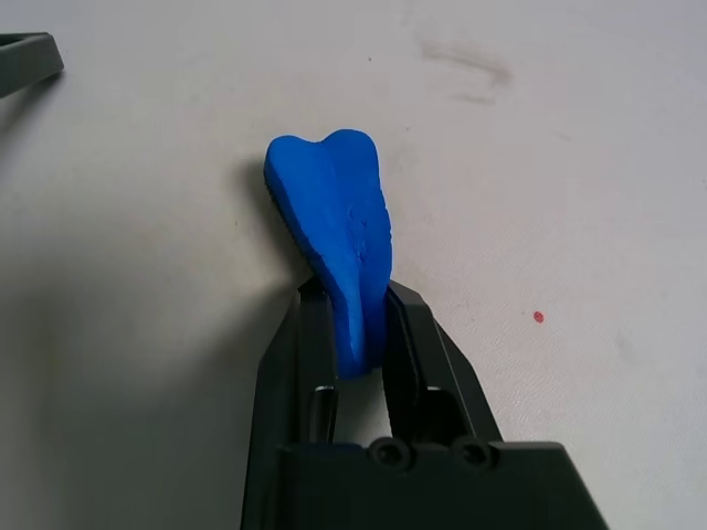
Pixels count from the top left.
Give me the depth of the spot at 518,265. A rough figure will do.
=> 0.16 meters
Give me the depth of the eraser @ 338,232. A rough figure will do.
=> 0.13 meters
Give me the depth of the spot at 594,142. A rough figure will do.
=> 0.18 meters
Give me the depth of the spot at 129,348. A rough figure will do.
=> 0.14 meters
